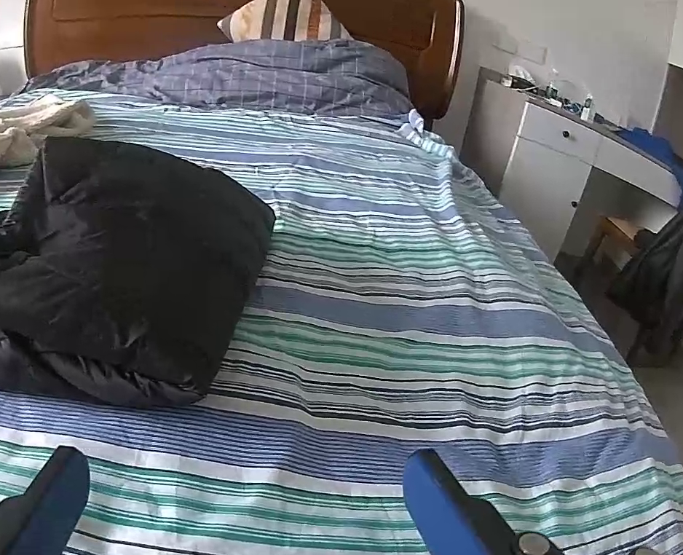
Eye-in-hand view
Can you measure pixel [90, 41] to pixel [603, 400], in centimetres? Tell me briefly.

Measured in 3D, the distance from pixel [90, 41] to pixel [603, 400] is 195.0 centimetres.

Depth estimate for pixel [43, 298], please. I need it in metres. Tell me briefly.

The estimated depth of pixel [43, 298] from the camera is 0.269 metres.

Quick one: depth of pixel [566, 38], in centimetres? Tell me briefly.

Pixel [566, 38] sits 174.9 centimetres from the camera.

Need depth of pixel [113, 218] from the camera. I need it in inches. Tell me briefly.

Relative to the camera, pixel [113, 218] sits at a depth of 12.5 inches.

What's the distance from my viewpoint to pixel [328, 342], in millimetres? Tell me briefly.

Pixel [328, 342] appears at a camera distance of 462 millimetres.

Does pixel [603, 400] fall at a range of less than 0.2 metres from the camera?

No

